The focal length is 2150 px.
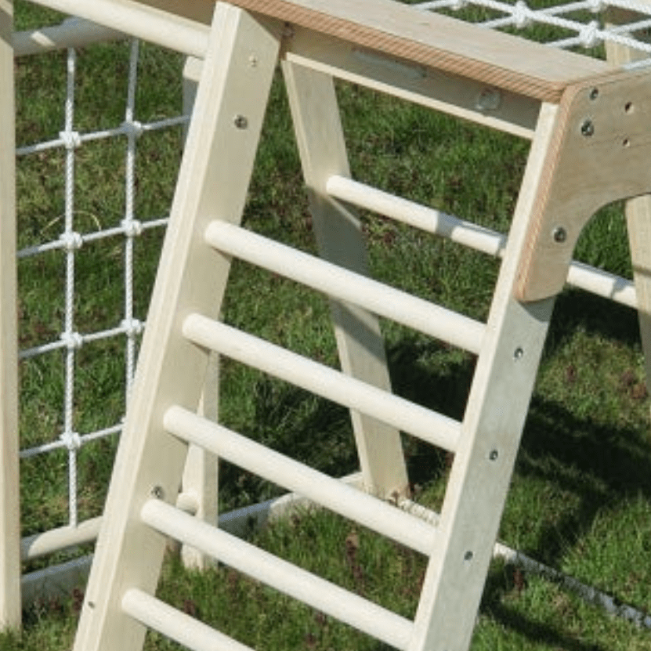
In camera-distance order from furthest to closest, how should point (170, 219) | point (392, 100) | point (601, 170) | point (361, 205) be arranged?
point (392, 100), point (361, 205), point (170, 219), point (601, 170)

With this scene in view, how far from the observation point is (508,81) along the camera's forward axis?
92.6 inches

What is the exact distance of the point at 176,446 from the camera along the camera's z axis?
2.77 metres

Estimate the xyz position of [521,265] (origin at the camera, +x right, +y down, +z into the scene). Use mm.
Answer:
(215, -65, 2362)

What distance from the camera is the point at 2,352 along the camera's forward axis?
3564 mm

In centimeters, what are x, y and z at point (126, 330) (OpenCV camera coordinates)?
(-35, 1, 377)

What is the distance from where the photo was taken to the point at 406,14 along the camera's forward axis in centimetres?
253

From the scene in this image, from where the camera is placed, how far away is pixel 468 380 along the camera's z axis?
464 centimetres

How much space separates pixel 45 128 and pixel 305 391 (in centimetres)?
153

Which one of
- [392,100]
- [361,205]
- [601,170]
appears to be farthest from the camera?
[392,100]

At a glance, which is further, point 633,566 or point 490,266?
point 490,266

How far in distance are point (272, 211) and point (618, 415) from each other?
1303 millimetres

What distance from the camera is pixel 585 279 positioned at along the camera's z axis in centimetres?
346

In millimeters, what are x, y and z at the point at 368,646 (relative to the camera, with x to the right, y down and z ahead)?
(74, 553, 3673)

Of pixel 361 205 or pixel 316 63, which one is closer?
pixel 316 63

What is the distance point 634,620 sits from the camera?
3752 millimetres

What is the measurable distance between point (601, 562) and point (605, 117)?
5.68 feet

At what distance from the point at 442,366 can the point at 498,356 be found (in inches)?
91.8

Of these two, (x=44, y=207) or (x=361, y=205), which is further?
(x=44, y=207)

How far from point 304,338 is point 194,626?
6.80 feet

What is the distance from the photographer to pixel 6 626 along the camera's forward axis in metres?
3.73

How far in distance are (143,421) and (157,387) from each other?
0.05 metres

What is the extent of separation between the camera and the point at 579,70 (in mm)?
2348
